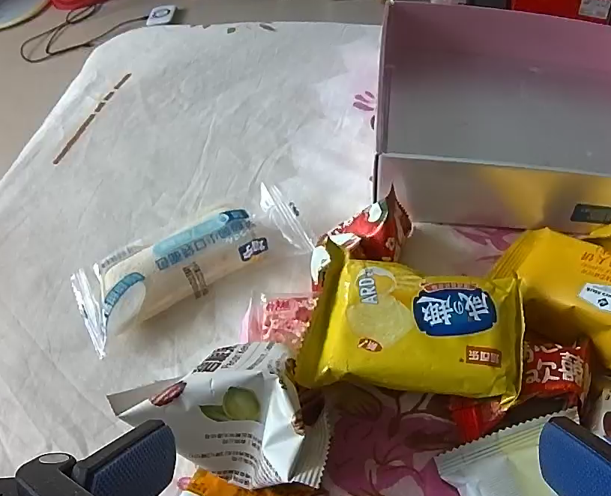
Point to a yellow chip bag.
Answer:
(420, 329)

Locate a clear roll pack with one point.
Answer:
[180,276]

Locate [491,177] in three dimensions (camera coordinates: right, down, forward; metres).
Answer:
(0.094, -0.037, 0.274)

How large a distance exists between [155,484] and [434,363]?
4.66 inches

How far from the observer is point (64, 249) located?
313 mm

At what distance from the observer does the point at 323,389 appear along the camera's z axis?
21.5cm

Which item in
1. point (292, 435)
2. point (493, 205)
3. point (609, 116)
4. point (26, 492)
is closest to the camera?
point (26, 492)

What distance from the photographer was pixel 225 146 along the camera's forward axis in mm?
362

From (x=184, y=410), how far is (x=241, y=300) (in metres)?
0.100

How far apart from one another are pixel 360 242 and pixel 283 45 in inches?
9.87

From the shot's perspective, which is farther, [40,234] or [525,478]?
[40,234]

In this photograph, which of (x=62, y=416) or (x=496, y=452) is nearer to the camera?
(x=496, y=452)

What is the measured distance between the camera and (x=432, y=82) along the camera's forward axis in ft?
1.292

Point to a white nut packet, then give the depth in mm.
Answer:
(232, 419), 189 mm

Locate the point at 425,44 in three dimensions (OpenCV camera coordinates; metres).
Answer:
(0.092, -0.163, 0.418)

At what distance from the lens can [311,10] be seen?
3.808 feet

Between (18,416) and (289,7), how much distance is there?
1.124 m

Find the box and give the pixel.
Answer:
(555, 130)

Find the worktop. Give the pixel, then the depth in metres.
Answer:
[180,145], 0.366 metres

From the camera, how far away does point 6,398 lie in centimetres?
24.8

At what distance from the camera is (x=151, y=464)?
0.120m

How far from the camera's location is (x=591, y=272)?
232 millimetres
